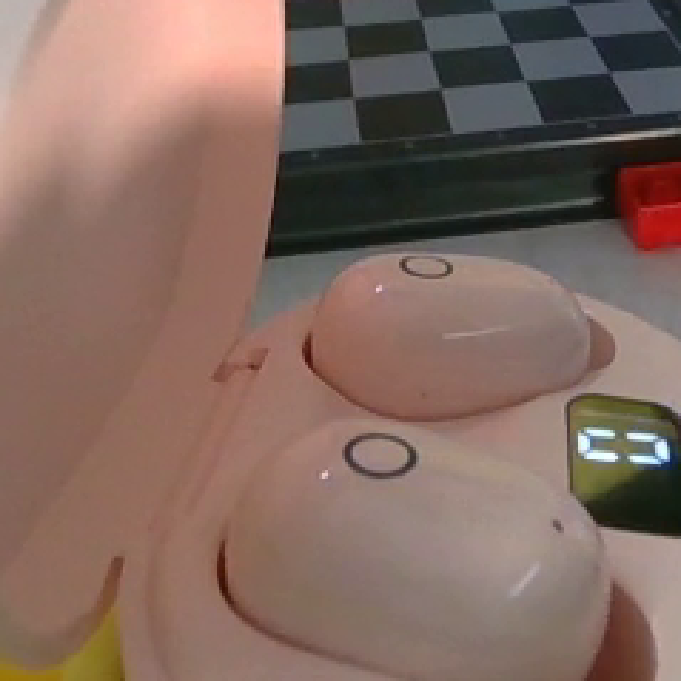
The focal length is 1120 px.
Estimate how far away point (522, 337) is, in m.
0.08
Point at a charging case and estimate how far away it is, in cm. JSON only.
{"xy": [115, 229], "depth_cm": 7.7}
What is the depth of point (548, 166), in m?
0.48
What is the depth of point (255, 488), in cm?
6.1
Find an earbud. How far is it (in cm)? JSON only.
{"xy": [400, 551], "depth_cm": 5.6}
